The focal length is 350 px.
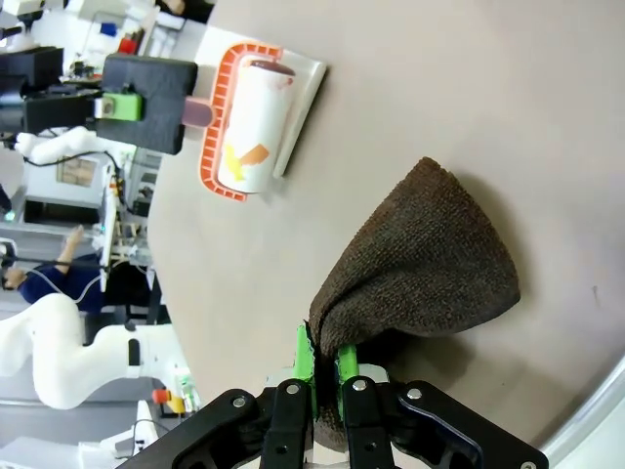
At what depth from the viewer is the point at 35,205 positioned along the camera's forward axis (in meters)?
3.985

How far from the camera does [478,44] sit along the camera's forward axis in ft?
0.560

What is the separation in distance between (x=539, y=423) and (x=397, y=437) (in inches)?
3.64

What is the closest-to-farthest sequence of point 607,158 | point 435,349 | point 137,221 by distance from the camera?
point 607,158 < point 435,349 < point 137,221

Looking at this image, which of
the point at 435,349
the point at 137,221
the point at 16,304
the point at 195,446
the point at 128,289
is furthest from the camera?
the point at 16,304

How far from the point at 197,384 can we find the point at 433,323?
1.347 ft

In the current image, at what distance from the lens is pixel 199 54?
288 mm

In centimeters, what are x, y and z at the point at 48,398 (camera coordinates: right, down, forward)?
(-44.5, 26.5, 44.0)

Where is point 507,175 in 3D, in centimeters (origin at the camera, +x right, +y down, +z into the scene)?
(9.7, -3.2, 15.8)

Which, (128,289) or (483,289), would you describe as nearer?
(483,289)

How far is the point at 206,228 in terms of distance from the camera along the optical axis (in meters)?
0.450

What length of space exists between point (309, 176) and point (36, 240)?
4.911 m

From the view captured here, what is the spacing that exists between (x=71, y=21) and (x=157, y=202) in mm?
5085

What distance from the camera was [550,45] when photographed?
5.33 inches

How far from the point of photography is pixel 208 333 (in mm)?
422

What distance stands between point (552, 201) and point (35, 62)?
0.409 metres

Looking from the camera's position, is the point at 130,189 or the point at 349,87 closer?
the point at 349,87

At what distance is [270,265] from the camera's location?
12.59 inches

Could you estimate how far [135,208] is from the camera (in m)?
1.898

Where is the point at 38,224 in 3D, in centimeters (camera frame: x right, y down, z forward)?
(-387.9, -23.0, 400.5)

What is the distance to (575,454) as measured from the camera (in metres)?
0.106

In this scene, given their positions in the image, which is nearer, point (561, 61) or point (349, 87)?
point (561, 61)

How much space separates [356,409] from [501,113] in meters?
0.158
